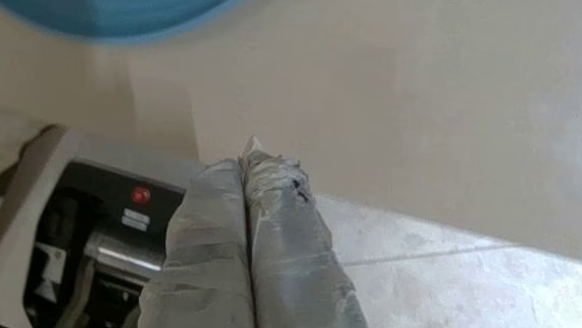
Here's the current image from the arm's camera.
> How far does the camera sit from the spot at (52, 97) in millimetres? Digits only.
303
> How much distance separates the camera from the spot at (561, 76) in millimetres? Digits only.
284
> Taking depth into account, what's the distance between the spot at (52, 97) and the spot at (238, 67) in millimetres? Digits only.
90
> So how far is the spot at (561, 76) from the spot at (355, 61) in millimetres? Digits only.
80
> For this image, determine the depth of the spot at (345, 98). Report lengths in millimetres. Digits only.
292
